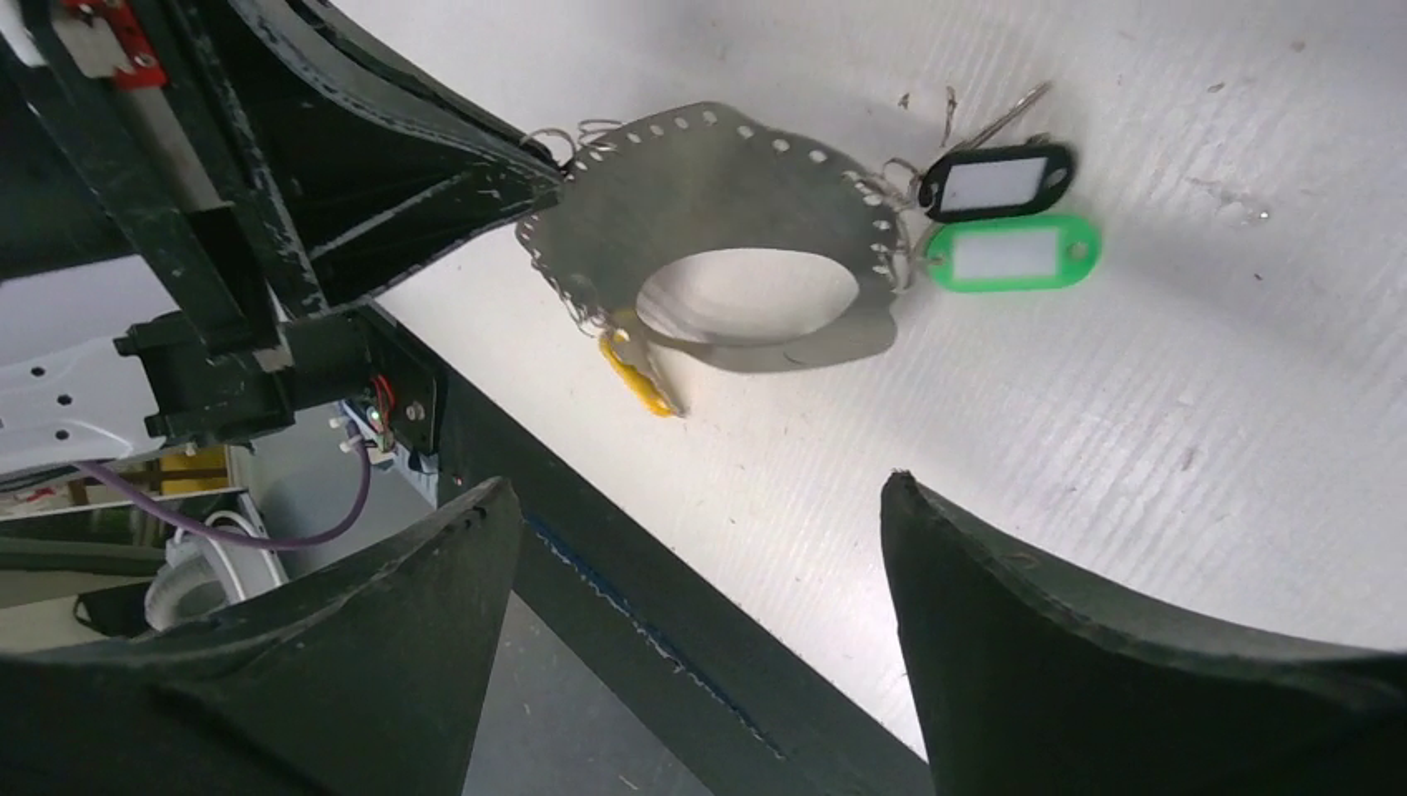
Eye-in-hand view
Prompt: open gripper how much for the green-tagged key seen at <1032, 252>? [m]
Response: It's about 0.022 m across.

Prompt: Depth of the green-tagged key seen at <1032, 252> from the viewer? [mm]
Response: 219 mm.

